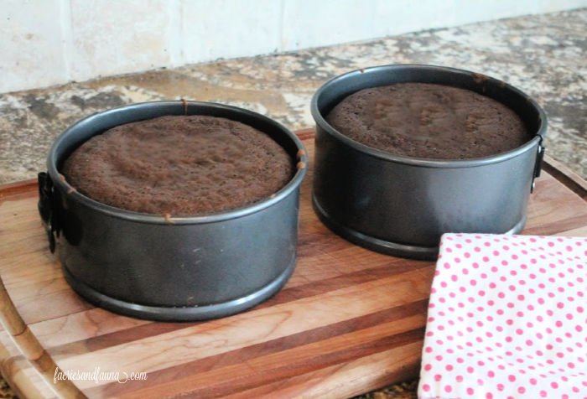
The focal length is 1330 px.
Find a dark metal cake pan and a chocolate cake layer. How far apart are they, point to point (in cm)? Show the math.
Dark metal cake pan: pixel (172, 245), depth ≈ 83.4 cm
Chocolate cake layer: pixel (179, 166), depth ≈ 89.6 cm
Offset in the image plane ≈ 5.1 cm
Depth offset = 89.6 - 83.4 = 6.2 cm
Total distance = √(offset in the image plane² + depth offset²) = √(5.1² + 6.2²) = 8.0 cm
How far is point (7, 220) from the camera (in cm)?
96.2
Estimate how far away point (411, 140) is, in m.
0.938
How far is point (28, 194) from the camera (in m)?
0.995
